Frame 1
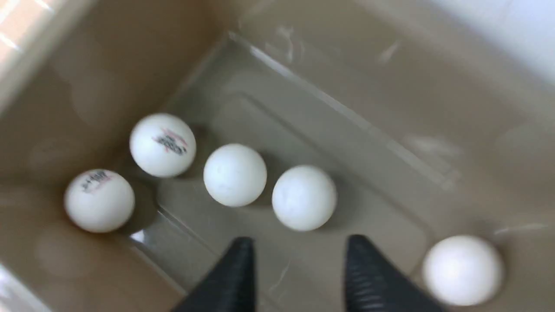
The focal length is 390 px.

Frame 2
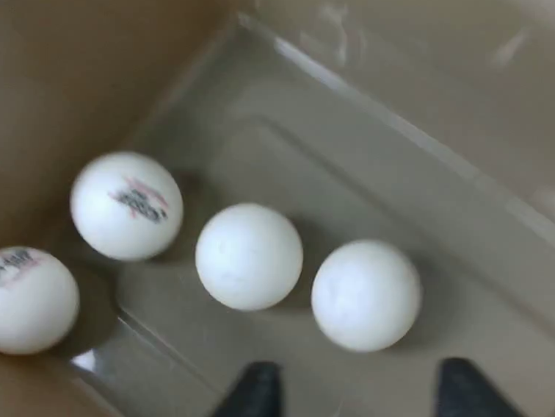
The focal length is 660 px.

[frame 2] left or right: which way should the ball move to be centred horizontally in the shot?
right
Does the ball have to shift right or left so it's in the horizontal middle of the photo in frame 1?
right
